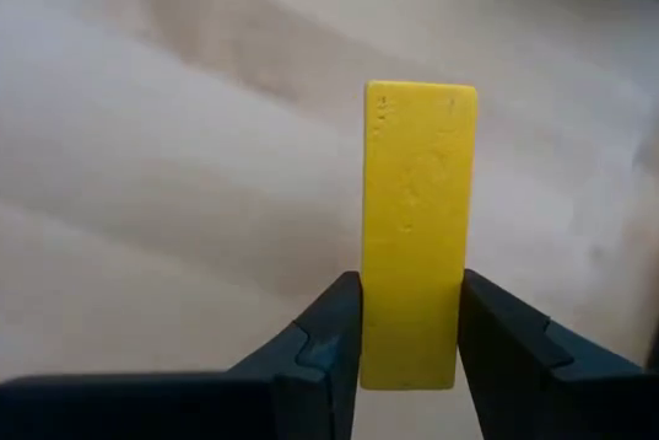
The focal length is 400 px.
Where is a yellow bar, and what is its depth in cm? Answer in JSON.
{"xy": [419, 221], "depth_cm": 9.2}
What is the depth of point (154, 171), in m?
0.197
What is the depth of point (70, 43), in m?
0.190
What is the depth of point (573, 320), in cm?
23.3
